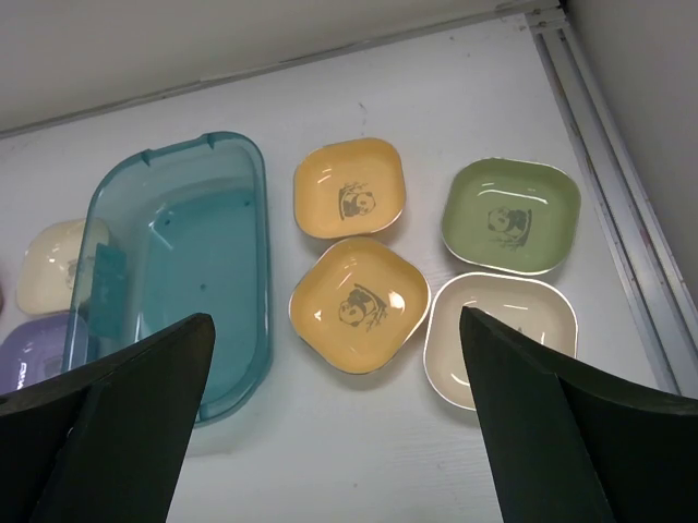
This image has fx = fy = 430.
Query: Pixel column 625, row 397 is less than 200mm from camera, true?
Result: yes
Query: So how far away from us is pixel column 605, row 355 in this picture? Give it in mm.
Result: 437
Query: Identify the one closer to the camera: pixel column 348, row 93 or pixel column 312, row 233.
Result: pixel column 312, row 233
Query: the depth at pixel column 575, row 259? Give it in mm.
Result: 482
